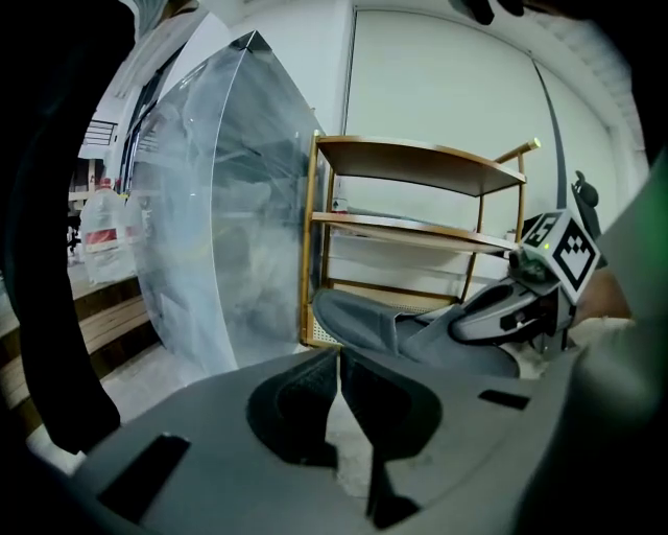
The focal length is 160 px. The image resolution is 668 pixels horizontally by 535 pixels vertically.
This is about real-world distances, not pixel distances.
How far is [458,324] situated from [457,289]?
668 mm

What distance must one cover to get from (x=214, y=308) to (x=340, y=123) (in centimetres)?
100.5

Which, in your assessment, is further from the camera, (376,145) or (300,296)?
(300,296)

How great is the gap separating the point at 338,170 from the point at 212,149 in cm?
50.1

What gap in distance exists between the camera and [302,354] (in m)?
0.088

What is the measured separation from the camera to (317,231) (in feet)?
1.955

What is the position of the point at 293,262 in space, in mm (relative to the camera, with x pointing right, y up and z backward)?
(-119, 14, -439)

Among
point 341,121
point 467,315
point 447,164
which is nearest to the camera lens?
point 467,315

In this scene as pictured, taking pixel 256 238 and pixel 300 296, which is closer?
pixel 256 238

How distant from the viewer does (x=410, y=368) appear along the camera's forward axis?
0.219 feet

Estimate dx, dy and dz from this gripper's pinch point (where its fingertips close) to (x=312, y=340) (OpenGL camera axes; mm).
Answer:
(-85, -187, -382)

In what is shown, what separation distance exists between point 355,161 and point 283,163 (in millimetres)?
262

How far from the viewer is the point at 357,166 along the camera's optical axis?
49.6 centimetres

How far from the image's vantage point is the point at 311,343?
0.495 m

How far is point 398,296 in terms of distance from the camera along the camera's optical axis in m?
0.690

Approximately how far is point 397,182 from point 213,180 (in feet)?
2.651

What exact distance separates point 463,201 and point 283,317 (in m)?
1.017

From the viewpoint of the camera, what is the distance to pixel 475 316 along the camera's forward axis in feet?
0.446

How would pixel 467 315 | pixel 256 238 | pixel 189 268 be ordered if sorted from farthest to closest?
1. pixel 256 238
2. pixel 189 268
3. pixel 467 315

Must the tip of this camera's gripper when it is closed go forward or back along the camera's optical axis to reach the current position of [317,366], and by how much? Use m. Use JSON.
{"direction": "back", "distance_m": 0.032}

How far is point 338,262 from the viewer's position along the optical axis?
713mm

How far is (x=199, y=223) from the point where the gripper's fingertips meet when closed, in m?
0.238

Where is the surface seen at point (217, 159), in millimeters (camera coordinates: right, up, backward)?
(-160, 147, -158)

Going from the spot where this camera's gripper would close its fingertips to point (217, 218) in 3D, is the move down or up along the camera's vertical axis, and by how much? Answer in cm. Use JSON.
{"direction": "up", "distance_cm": 12.2}

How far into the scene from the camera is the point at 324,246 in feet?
2.196

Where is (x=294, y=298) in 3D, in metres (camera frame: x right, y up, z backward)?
(-0.127, -0.095, -0.474)

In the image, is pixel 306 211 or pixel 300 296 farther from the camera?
pixel 300 296
